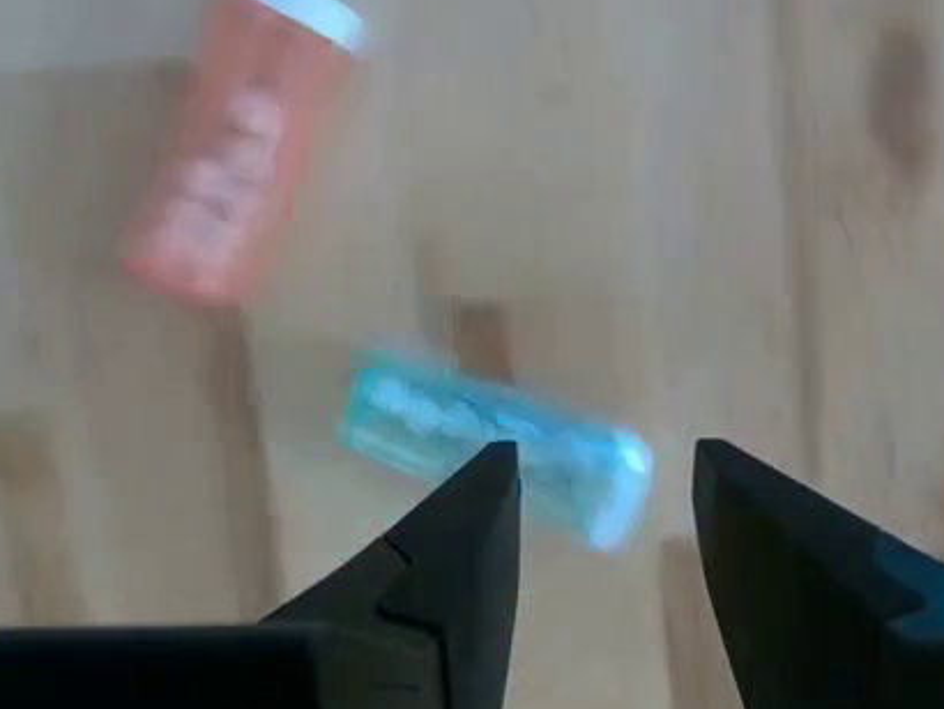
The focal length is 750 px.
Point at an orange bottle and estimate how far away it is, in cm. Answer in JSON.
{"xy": [282, 44], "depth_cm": 15.1}
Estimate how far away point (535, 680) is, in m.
0.181
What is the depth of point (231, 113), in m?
0.152
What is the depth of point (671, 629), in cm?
18.5
